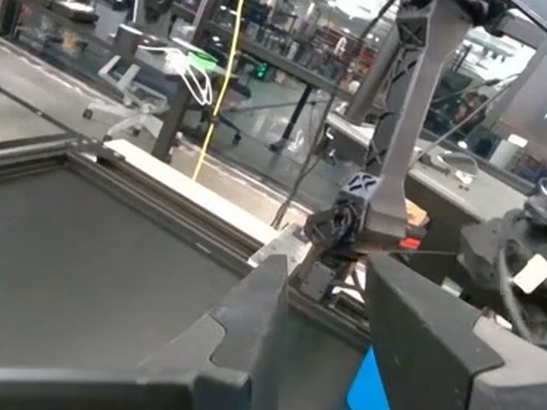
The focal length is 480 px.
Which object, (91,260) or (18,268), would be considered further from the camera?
(91,260)

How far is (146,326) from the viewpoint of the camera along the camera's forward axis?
41.9cm

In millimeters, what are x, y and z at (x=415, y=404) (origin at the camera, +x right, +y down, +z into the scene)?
(23, 32, 77)

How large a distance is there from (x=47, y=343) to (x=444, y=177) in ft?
2.614

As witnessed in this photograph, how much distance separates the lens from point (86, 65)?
3.519 meters

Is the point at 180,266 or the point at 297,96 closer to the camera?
the point at 180,266

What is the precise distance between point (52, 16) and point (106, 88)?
1.552 meters

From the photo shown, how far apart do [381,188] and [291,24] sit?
10.118ft

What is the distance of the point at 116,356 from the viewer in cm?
37.8

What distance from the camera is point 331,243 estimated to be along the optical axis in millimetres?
539

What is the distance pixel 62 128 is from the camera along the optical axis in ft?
9.462

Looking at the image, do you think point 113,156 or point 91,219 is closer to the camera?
point 91,219

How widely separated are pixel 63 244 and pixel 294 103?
3151mm

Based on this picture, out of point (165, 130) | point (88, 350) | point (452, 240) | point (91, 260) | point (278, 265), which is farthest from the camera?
point (165, 130)

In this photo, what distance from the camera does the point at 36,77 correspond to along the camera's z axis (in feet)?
11.284

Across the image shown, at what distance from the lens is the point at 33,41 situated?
3599 millimetres

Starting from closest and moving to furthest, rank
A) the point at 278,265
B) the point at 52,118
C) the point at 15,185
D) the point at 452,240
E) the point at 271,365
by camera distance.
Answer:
the point at 271,365, the point at 278,265, the point at 15,185, the point at 452,240, the point at 52,118

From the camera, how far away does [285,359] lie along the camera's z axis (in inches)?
18.18

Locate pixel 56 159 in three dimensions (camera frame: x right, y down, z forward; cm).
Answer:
(-27.5, -5.8, 60.3)

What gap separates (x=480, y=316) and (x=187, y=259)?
48.9 cm

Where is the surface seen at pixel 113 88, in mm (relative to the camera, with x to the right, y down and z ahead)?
(-1179, -858, 3500)

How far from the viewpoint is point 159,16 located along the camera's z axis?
3.134 m

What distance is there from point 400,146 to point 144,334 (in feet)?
1.017
